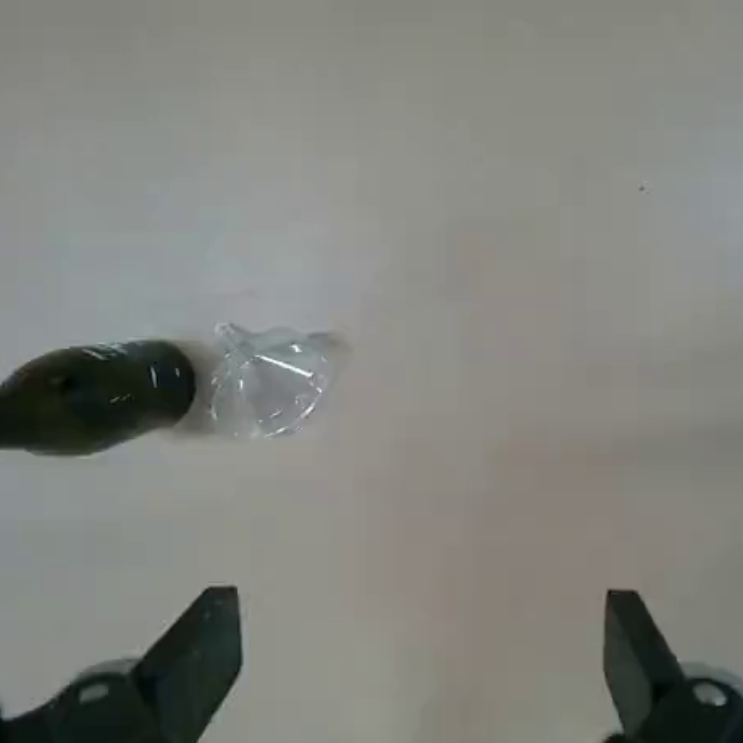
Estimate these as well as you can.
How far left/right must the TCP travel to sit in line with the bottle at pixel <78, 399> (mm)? 277 mm to the left
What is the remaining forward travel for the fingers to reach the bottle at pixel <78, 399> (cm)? 30.0 cm
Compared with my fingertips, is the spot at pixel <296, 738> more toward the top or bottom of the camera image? bottom
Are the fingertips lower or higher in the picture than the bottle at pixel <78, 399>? lower
